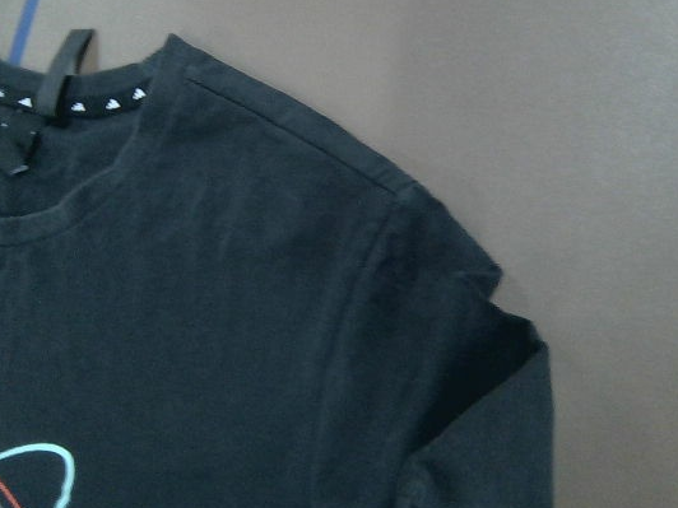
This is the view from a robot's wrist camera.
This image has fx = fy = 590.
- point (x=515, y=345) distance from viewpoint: 9 in.
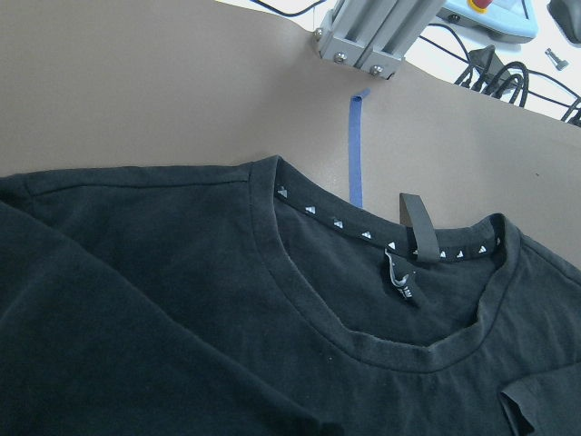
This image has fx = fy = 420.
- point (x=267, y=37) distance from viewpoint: 13 in.
